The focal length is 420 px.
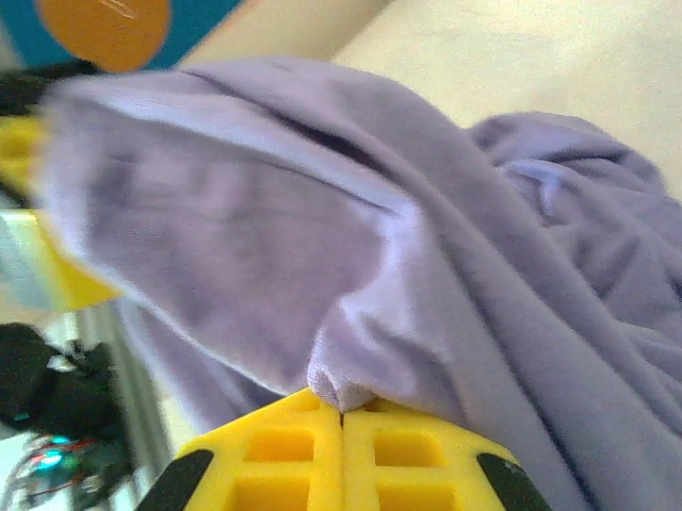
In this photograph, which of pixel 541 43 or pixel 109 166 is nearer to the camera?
pixel 109 166

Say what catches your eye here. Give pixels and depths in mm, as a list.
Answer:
- t-shirt [426, 245]: 81 mm

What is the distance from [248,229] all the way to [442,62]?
485mm

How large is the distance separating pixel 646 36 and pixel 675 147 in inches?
5.41

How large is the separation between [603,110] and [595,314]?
313 mm

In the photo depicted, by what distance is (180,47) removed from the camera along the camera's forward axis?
2.028 ft

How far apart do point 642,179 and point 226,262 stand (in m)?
0.28

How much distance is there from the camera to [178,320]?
0.315ft

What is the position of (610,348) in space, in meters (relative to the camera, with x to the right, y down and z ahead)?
(0.067, 0.023, 0.102)

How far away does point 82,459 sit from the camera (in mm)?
410

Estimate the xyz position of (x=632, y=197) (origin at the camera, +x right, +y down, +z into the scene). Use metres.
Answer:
(0.175, -0.035, 0.247)

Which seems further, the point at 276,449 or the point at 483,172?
the point at 483,172

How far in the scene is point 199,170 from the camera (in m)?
0.10

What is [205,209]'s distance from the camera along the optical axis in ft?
0.32

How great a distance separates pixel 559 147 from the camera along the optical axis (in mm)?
296

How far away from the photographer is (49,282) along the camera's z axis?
116 mm

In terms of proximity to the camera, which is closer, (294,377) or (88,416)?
(294,377)

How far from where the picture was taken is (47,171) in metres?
0.11
